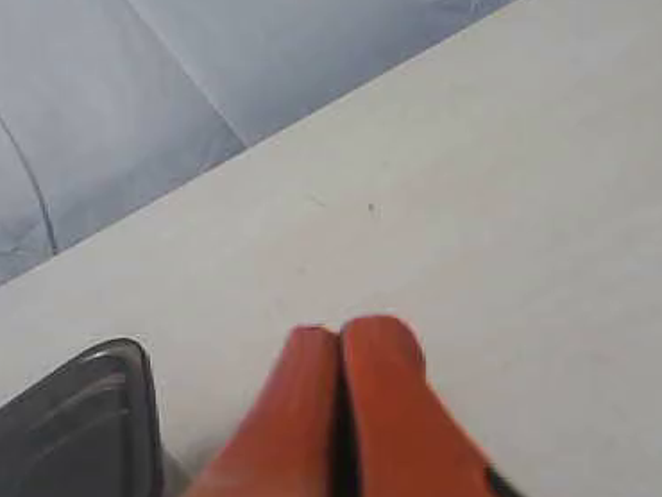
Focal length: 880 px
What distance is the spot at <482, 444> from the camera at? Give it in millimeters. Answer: roughly 382 mm
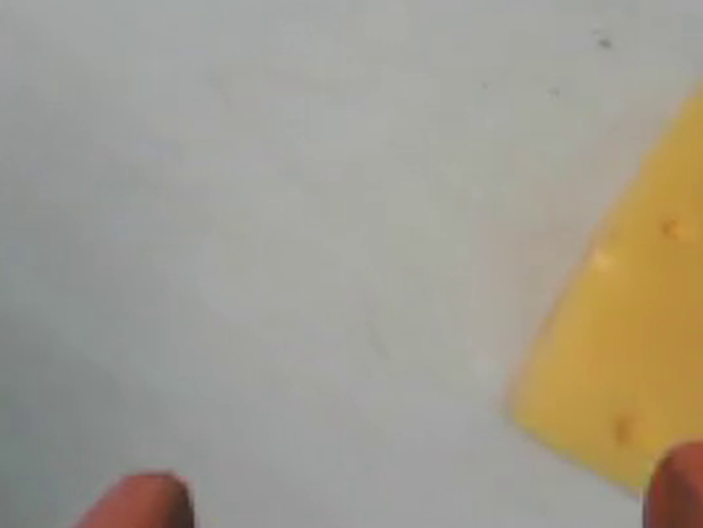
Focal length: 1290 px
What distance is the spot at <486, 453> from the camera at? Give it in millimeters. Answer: roughly 250 mm
